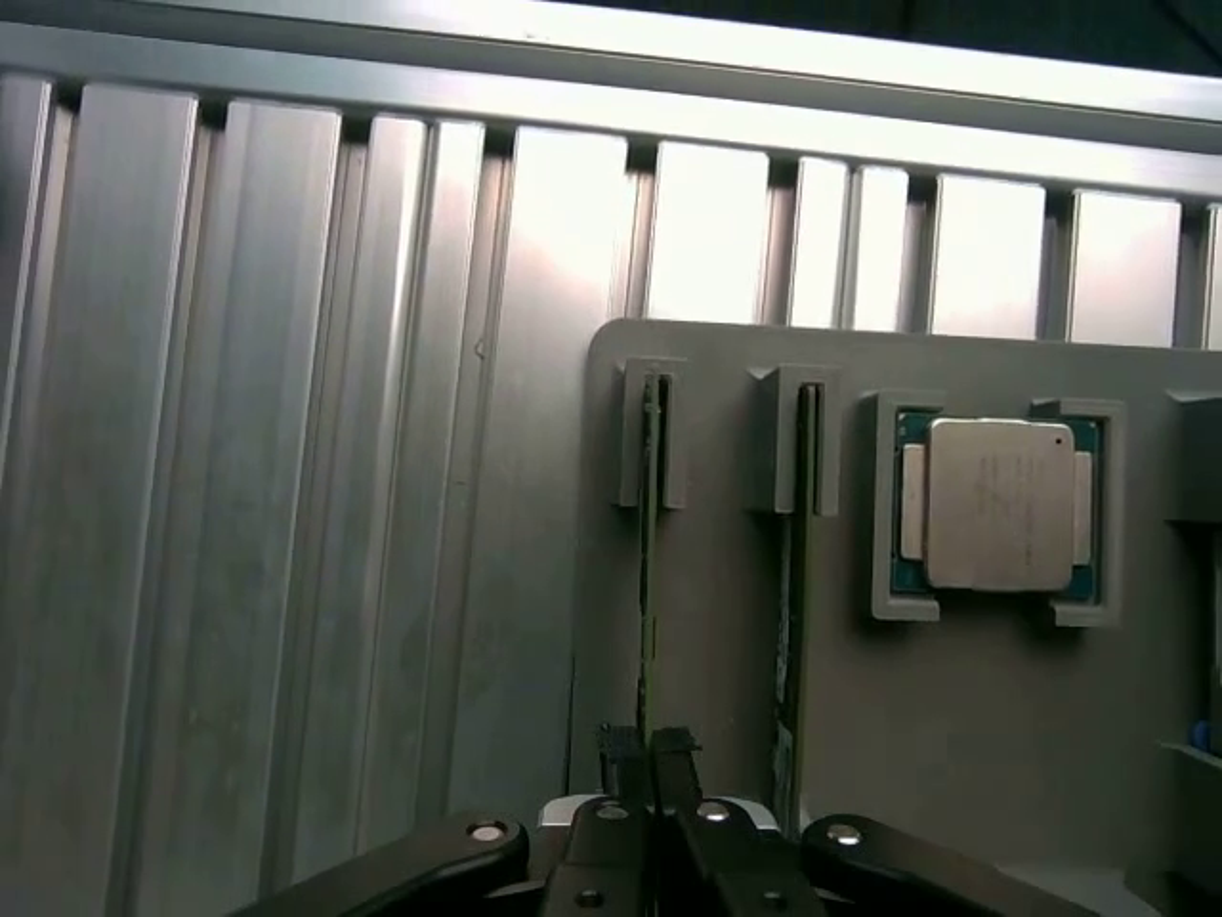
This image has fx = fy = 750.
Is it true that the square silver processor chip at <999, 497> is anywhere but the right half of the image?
No
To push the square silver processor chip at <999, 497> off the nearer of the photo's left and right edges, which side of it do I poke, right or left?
Left
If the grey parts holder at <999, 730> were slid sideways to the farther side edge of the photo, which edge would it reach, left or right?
Left
